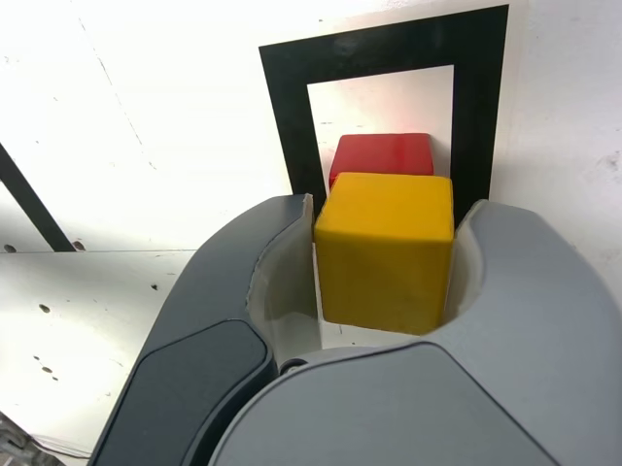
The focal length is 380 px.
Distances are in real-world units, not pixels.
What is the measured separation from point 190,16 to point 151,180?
0.092 m

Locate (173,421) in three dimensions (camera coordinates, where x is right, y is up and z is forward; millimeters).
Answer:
(-21, -30, 60)

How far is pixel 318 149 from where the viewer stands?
185 mm

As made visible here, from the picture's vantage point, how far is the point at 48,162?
22.3 cm

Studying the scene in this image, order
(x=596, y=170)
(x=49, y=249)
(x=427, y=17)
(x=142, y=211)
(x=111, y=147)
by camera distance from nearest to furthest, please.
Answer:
(x=427, y=17) < (x=596, y=170) < (x=111, y=147) < (x=142, y=211) < (x=49, y=249)

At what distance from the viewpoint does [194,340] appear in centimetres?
7.3

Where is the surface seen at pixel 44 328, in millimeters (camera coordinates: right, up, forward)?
(-241, -87, 343)

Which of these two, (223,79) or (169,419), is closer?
(169,419)

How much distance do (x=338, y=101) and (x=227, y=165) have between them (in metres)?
0.068

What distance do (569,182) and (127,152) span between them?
222mm

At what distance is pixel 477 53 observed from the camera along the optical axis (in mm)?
147

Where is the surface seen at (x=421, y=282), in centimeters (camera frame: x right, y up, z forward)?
(3.3, -1.4, 10.9)

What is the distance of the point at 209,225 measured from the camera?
22.8 cm

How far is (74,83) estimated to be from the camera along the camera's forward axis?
0.189m

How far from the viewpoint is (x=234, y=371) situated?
66 mm

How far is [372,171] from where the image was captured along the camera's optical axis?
0.150m

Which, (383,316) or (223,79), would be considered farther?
(223,79)

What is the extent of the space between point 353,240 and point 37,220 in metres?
0.246

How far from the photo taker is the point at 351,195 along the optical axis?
124 mm

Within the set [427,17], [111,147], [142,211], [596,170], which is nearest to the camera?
[427,17]

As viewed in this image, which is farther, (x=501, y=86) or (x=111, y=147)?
(x=111, y=147)

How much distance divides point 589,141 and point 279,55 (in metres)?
0.136

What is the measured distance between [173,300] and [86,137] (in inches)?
6.66
